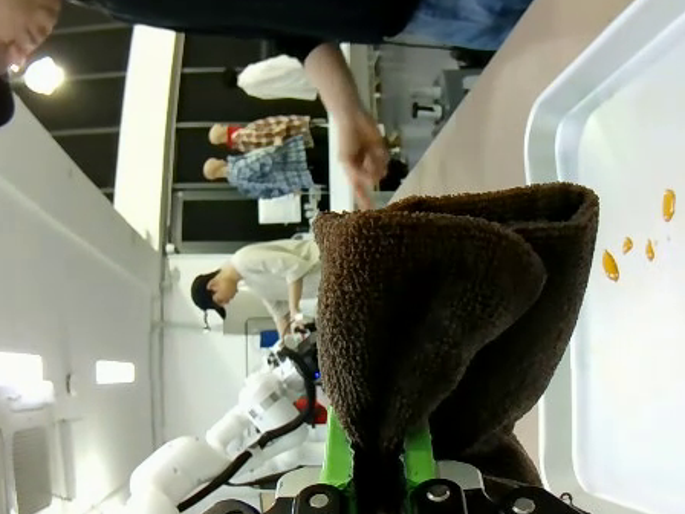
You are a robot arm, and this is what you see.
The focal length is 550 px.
**Question:** Say the depth of the spot at pixel column 34, row 474.
A. 1.6 m
B. 4.8 m
C. 2.7 m
D. 8.3 m
**Answer:** C

**Question:** Find the depth of the spot at pixel column 210, row 407.
A. 6.0 m
B. 3.4 m
C. 10.7 m
D. 18.9 m
**Answer:** A

**Question:** The spot at pixel column 121, row 392 and the spot at pixel column 20, row 213: distance?
A. 4.5 m
B. 2.2 m
**Answer:** B

**Question:** What distance is the spot at pixel column 121, row 392 from the camera at?
A. 2.6 m
B. 0.8 m
C. 4.6 m
D. 1.4 m
**Answer:** C

